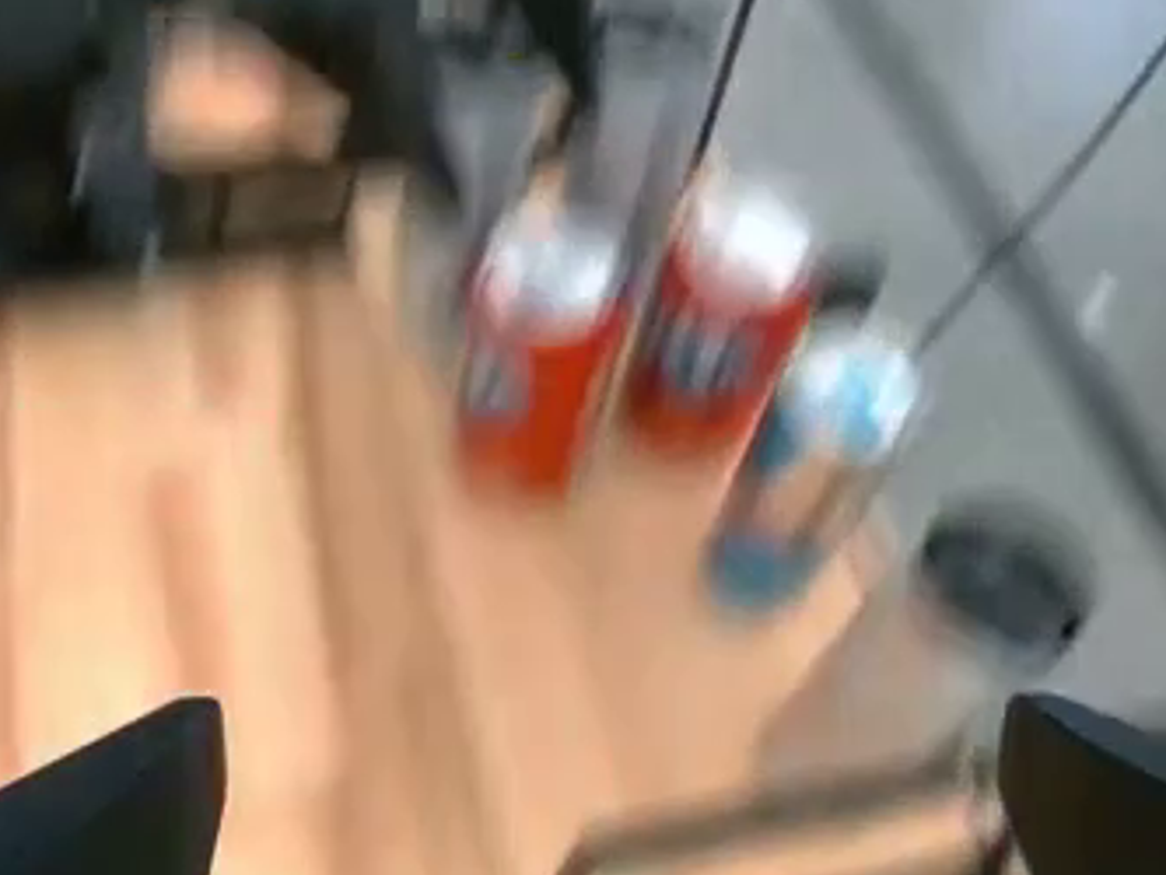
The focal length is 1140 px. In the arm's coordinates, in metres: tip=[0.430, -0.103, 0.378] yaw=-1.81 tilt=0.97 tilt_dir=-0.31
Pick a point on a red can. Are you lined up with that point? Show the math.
Red can: at (733, 292)
Spot straight below the gripper: below the image
Error right in the image: about 0.093 m
Error up in the image: about 0.287 m
Image right, in the arm's axes = (cos(yaw), sin(yaw)) = (cos(-1.81), sin(-1.81)) = (-0.237, -0.972)
Image up, in the arm's axes = (-sin(yaw), cos(yaw)) = (0.972, -0.237)
Move = error right * image right + error up * image up = 0.093 * (-0.237, -0.972) + 0.287 * (0.972, -0.237) = (0.257, -0.158) m
Target = tip + move = (0.430, -0.103) + (0.257, -0.158) = (0.687, -0.261) m
Length of the move = sqrt(0.257^2 + (-0.158)^2) = 0.302 m
Lined up (within 0.02 m)? 0.302 >= 0.02, so no
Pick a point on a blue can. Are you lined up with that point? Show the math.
Blue can: at (852, 393)
Spot straight below the gripper: below the image
Error right in the image: about 0.128 m
Error up in the image: about 0.228 m
Image right, in the arm's axes = (cos(yaw), sin(yaw)) = (cos(-1.81), sin(-1.81)) = (-0.237, -0.972)
Image up, in the arm's axes = (-sin(yaw), cos(yaw)) = (0.972, -0.237)
Move = error right * image right + error up * image up = 0.128 * (-0.237, -0.972) + 0.228 * (0.972, -0.237) = (0.191, -0.178) m
Target = tip + move = (0.430, -0.103) + (0.191, -0.178) = (0.621, -0.281) m
Length of the move = sqrt(0.191^2 + (-0.178)^2) = 0.261 m
Lined up (within 0.02 m)? 0.261 >= 0.02, so no
